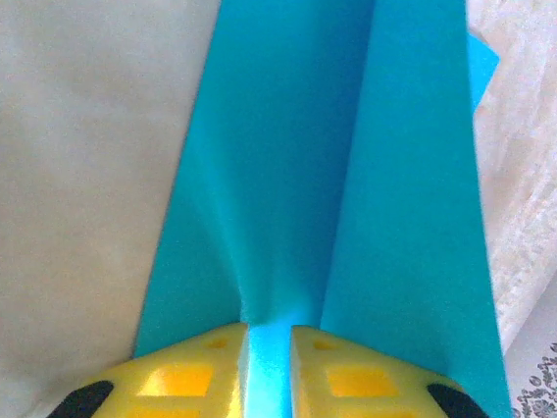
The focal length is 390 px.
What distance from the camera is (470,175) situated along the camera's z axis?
2.78 inches

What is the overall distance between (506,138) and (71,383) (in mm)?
175

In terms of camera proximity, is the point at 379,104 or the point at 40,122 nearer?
the point at 40,122

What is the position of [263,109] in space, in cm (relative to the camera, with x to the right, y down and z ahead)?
(-0.3, -1.8, 6.9)

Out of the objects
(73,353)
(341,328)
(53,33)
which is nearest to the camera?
(53,33)

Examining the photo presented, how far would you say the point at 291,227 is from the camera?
0.283 feet

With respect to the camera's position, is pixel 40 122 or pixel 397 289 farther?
pixel 397 289

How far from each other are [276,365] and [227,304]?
28 mm

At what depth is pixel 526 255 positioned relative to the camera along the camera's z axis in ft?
1.053

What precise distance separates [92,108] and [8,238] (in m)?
0.020

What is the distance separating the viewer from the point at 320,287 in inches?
3.90

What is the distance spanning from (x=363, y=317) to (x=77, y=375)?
0.182 feet

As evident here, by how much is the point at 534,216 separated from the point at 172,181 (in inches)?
11.53

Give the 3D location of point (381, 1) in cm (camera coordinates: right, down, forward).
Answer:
(2.1, -4.2, 7.8)

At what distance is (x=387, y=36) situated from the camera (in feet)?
0.256

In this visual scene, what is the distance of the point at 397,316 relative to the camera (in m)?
0.076

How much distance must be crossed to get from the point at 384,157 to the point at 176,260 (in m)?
0.046

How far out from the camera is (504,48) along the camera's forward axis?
0.408 feet

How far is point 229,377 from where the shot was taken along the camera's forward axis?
66 mm

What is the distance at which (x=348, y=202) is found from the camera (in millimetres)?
89

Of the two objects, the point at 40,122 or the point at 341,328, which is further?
the point at 341,328

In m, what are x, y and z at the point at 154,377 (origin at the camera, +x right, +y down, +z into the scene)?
(-0.022, 0.030, 0.068)

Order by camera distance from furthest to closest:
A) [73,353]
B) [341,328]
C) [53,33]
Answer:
[341,328], [73,353], [53,33]
